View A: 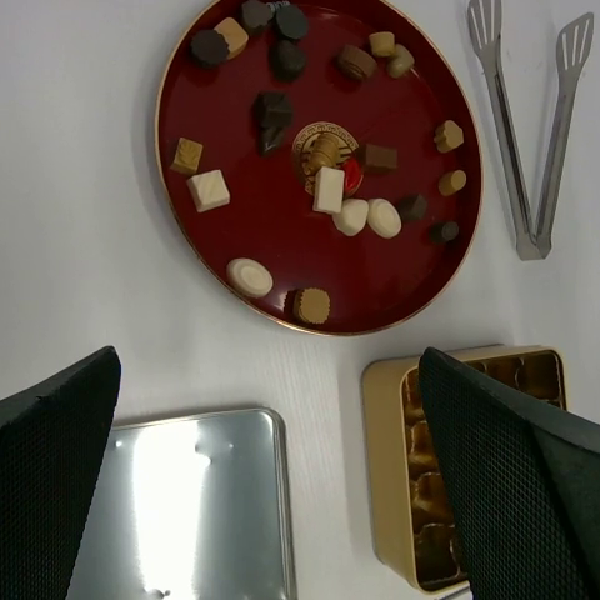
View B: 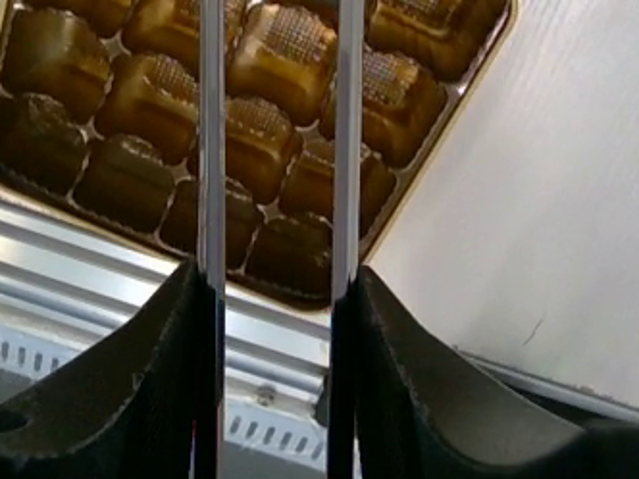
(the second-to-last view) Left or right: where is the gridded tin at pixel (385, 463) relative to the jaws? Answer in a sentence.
Pretty sure it's right.

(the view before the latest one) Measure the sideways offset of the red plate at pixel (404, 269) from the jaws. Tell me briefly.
Close to 11.8 centimeters right.

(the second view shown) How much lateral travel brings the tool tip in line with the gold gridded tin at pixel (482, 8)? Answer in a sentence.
It's 7.4 centimeters right.

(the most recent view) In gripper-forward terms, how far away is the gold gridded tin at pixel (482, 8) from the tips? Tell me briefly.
15.0 centimeters from the fingertips.

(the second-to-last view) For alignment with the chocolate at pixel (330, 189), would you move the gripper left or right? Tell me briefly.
Easy: right.

